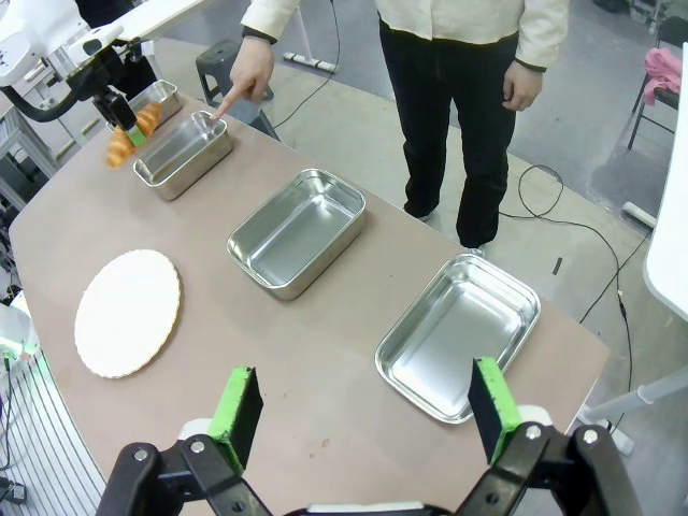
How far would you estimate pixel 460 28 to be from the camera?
0.663 metres

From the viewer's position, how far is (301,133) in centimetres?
210.1

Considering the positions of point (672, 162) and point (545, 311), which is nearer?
point (545, 311)

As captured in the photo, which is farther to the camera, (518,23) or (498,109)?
(498,109)

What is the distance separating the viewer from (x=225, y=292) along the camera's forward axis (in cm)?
55.0

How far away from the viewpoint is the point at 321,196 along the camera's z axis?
1.962 feet

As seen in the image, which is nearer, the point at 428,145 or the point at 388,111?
the point at 428,145

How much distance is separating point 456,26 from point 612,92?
6.610 feet

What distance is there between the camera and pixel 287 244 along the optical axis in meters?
0.574

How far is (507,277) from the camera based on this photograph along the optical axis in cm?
43.7

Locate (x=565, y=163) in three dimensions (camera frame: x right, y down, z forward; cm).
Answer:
(109.6, -50.5, 166.5)

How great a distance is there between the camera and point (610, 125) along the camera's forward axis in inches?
68.78

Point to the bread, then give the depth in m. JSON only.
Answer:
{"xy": [116, 149], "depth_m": 0.549}

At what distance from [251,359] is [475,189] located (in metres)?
0.944

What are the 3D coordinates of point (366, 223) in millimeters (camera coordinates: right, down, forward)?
(31, -63, 568)

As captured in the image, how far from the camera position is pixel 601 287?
133.0 centimetres

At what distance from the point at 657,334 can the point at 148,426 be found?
5.509ft

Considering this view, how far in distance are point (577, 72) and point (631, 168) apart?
2.897 feet
